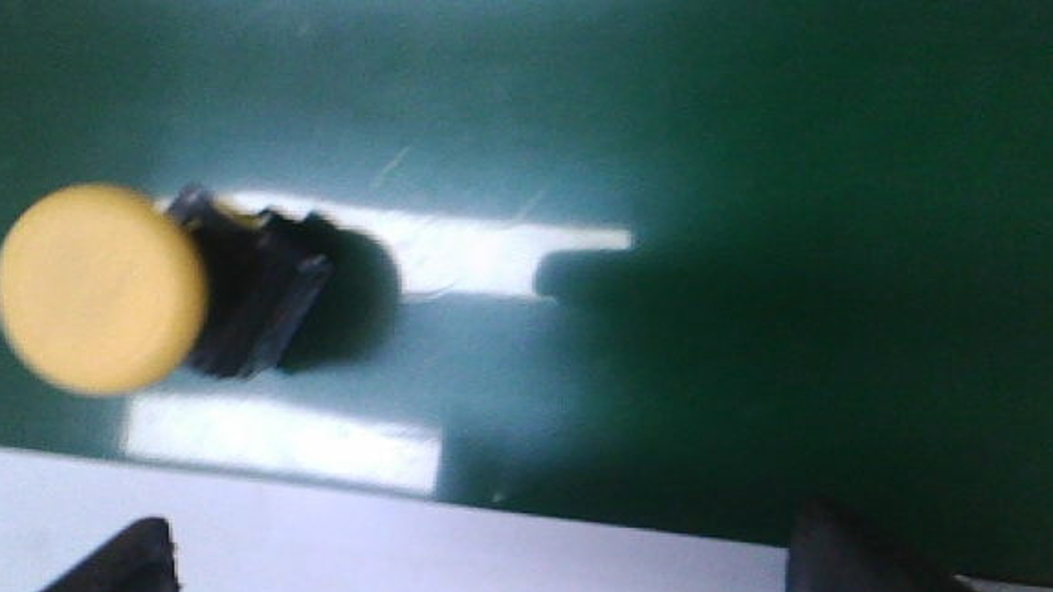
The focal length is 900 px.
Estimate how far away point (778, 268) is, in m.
0.212
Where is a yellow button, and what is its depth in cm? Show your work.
Location: (101, 292)
Edges: (22, 215), (174, 367)
Apparent size = √((174 - 22)² + (367 - 215)²) = 215 px
Real size ≈ 4.1 cm
Depth = focal length × real size / apparent size = 900 × 4.1 / 215 = 17.2 cm
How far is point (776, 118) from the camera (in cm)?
21.0
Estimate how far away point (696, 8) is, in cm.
21.2
